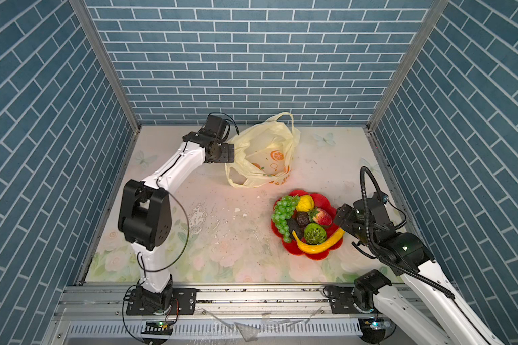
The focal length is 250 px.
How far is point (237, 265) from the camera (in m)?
0.822
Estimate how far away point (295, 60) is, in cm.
99.5
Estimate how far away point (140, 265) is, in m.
0.577
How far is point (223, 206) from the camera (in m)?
0.957
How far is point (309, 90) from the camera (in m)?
1.115
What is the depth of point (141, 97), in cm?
113.5
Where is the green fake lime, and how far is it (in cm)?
(315, 233), 82.1 cm
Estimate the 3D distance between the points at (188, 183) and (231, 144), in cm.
28.9
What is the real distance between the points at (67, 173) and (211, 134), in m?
0.480
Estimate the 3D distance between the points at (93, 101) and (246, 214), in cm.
71.1
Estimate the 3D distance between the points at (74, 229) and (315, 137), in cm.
103.3
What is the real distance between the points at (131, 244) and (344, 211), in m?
0.561
